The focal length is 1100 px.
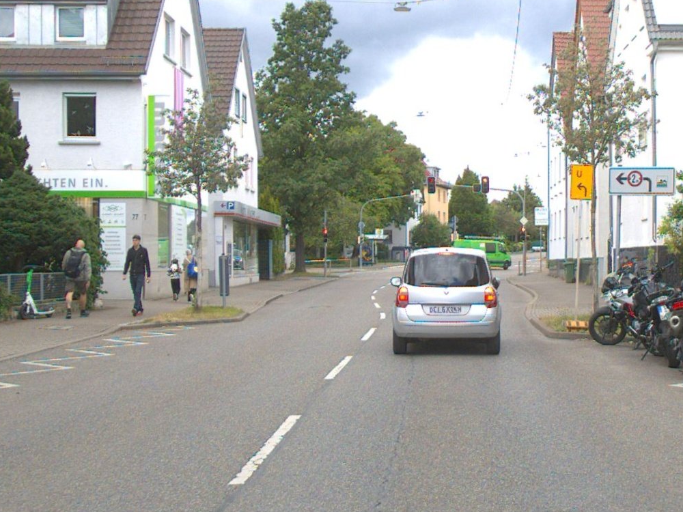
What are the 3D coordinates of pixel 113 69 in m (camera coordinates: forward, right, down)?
(35.00, -7.00, -5.51)

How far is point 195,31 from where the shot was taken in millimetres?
42434

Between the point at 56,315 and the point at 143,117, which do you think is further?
the point at 143,117

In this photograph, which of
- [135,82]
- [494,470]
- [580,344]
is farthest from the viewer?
[135,82]

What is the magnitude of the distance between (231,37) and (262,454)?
45.8 metres

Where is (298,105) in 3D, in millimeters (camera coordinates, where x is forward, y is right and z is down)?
(77907, -3006, -10038)

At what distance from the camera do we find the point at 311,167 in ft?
242

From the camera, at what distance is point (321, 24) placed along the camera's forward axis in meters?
77.3

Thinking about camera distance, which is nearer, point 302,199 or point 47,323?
point 47,323

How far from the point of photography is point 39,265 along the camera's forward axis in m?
29.9

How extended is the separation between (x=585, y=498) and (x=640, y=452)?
68.6 inches

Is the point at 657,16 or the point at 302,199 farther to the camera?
the point at 302,199

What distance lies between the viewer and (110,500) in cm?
712

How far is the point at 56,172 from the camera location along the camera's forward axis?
35.4 m

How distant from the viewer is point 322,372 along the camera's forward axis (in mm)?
14509

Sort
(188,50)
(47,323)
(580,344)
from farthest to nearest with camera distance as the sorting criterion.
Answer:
(188,50) → (47,323) → (580,344)

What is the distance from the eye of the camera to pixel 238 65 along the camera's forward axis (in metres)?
51.2

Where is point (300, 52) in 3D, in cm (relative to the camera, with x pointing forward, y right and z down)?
(7461, -272, -1297)

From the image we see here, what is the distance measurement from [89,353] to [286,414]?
8.73 meters

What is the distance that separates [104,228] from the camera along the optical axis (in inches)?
1387

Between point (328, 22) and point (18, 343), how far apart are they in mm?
58873

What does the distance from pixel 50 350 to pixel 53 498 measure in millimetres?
12430

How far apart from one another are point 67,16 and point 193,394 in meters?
26.0
